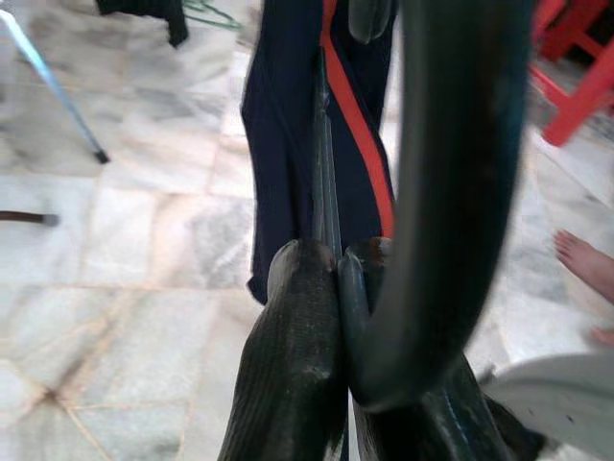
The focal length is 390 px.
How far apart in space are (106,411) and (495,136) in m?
0.82

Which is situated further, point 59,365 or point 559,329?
point 559,329

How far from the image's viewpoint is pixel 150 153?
3.157 ft

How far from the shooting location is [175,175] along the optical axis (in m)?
0.94

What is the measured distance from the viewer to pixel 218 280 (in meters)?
0.83

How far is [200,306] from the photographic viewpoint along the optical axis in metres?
0.80

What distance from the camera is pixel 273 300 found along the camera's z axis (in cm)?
6.8

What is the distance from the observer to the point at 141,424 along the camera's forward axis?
2.245 ft

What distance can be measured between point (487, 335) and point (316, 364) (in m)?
0.91

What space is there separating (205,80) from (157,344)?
74.7 cm

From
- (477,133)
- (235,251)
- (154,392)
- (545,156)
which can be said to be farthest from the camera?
(545,156)

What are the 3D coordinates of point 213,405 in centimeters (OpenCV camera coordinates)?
(-18.4, 32.4, 71.4)

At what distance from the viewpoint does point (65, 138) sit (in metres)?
0.95

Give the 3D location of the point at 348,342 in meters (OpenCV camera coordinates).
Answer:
(0.006, 0.019, 0.064)

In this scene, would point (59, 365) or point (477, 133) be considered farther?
point (59, 365)

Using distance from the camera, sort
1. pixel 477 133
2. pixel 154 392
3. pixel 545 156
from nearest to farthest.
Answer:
1. pixel 477 133
2. pixel 154 392
3. pixel 545 156

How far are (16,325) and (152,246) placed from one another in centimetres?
28.4

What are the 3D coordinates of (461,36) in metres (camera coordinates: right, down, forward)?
(0.017, -0.022, 0.043)

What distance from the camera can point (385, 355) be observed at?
0.06 meters

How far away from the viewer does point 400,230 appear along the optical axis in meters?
0.06

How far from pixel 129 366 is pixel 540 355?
33.83 inches

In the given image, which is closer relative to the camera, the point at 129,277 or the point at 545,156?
the point at 129,277

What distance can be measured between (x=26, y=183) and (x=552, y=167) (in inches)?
54.61
